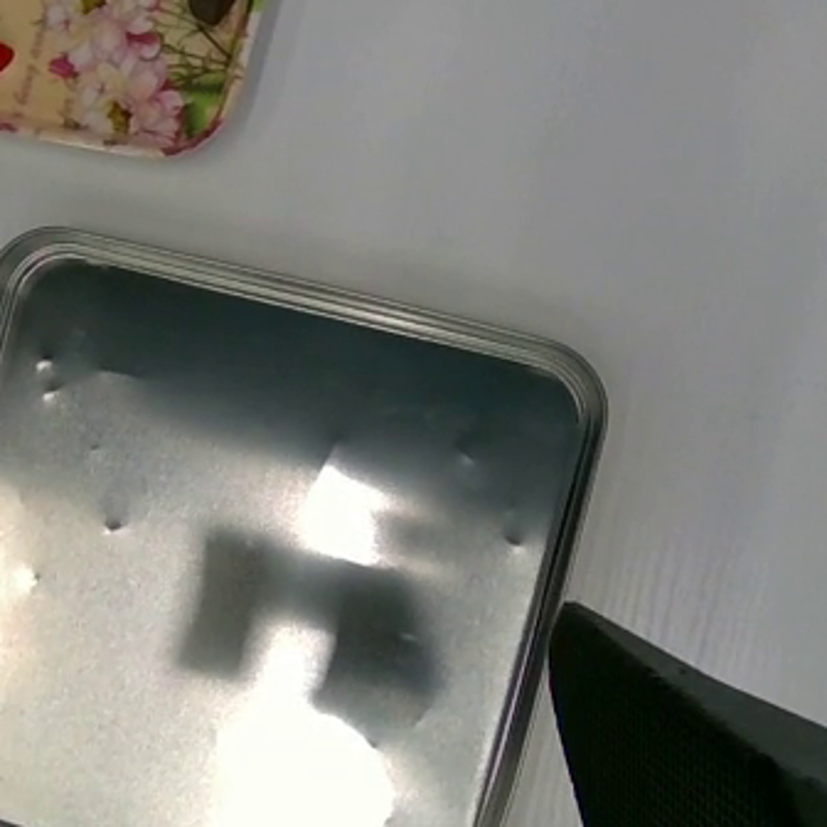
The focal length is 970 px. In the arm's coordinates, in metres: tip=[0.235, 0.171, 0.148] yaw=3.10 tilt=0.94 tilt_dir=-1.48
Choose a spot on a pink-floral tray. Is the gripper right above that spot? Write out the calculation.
Pink-floral tray: at (116, 70)
Where the gripper would land: (339, 599)
Gap right in the picture: about -0.069 m
Gap up in the picture: about 0.159 m
Picture right, in the arm's axes = (cos(yaw), sin(yaw)) = (cos(3.10), sin(3.10)) = (-0.999, 0.042)
Picture up, in the arm's axes = (-sin(yaw), cos(yaw)) = (-0.042, -0.999)
Move = gap right * picture right + gap up * picture up = -0.069 * (-0.999, 0.042) + 0.159 * (-0.042, -0.999) = (0.062, -0.162) m
Target = tip + move = (0.235, 0.171) + (0.062, -0.162) = (0.297, 0.009) m
Distance to move = sqrt(0.062^2 + (-0.162)^2) = 0.173 m
Lined up (within 0.02 m)? 0.173 >= 0.02, so no
